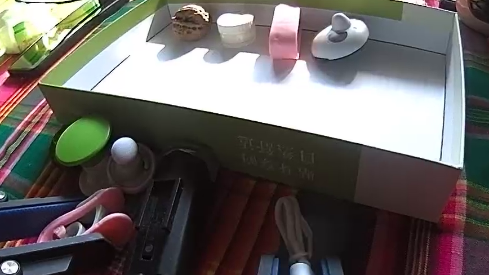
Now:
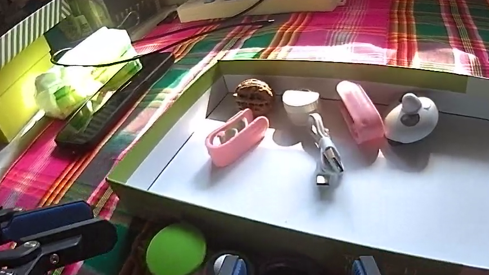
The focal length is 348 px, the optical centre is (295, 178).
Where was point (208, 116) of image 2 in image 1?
[149, 41]
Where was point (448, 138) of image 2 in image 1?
[380, 61]
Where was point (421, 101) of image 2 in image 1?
[351, 21]
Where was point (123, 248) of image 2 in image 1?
[46, 153]
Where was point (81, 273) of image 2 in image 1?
[7, 180]
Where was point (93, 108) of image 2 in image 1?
[49, 44]
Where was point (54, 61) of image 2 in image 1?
[18, 0]
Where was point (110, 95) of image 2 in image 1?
[66, 33]
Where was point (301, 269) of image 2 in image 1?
[197, 155]
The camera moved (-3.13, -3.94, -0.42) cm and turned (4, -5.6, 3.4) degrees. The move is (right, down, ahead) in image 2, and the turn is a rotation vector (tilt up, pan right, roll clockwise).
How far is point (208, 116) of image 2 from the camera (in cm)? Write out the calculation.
Match in image 1: (149, 41)
Lens distortion: too large to triangulate
Depth by eye ~ 28.3 cm
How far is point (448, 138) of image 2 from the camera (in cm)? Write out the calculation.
Match in image 1: (380, 61)
Lens distortion: too large to triangulate
Depth by eye ~ 21.9 cm
